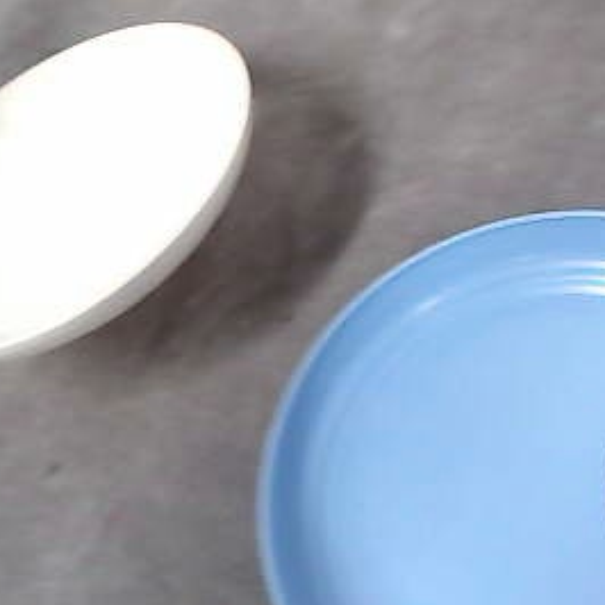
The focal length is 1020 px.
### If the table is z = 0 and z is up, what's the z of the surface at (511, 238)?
Its height is 23 mm.

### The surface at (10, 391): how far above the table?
Its height is 0 mm.

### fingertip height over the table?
The drop is 239 mm.

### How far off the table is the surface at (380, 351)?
It's 16 mm up.

